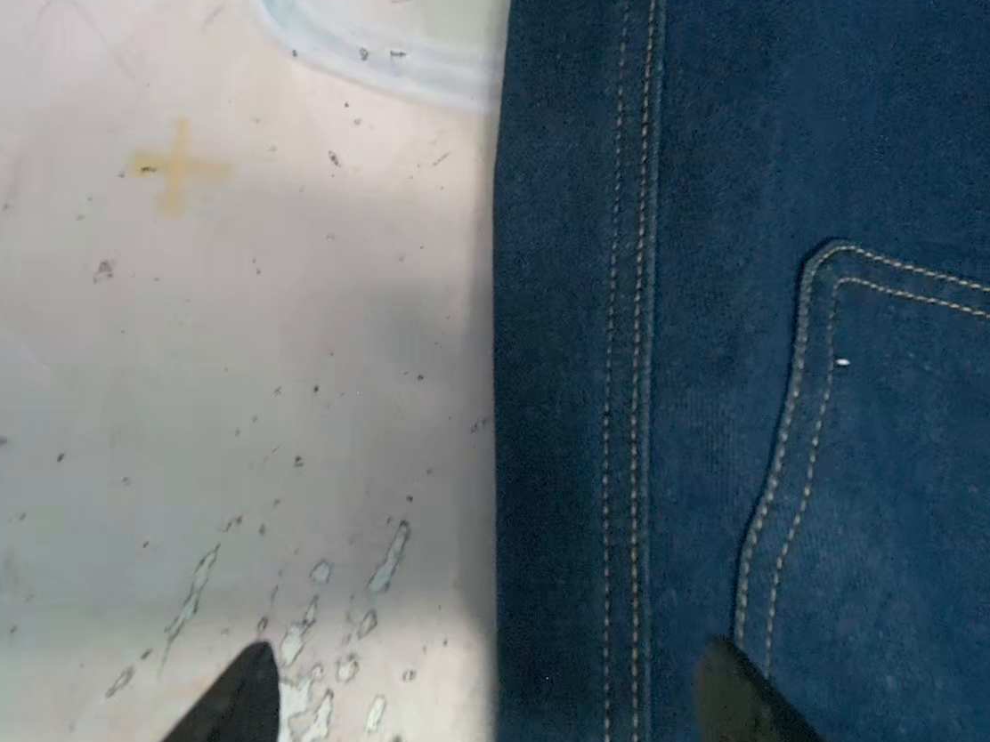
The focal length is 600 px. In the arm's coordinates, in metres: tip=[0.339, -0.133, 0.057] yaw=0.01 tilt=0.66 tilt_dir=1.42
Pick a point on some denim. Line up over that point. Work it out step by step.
Denim: pixel (929, 406)
Where the gripper would land: (450, 583)
Offset right in the image ≈ 0.117 m
Offset up in the image ≈ 0.040 m
Image right, in the arm's axes = (cos(yaw), sin(yaw)) = (cos(0.01), sin(0.01)) = (1.000, 0.010)
Image up, in the arm's axes = (-sin(yaw), cos(yaw)) = (-0.010, 1.000)
Move = offset right × image right + offset up × image up = 0.117 × (1.000, 0.010) + 0.040 × (-0.010, 1.000) = (0.117, 0.041) m
New position = tip + move = (0.339, -0.133) + (0.117, 0.041) = (0.456, -0.092) m
Distance to move = √(0.117² + 0.041²) = 0.124 m
Lined up before the move (within 0.02 m)? 0.124 ≥ 0.02, so no
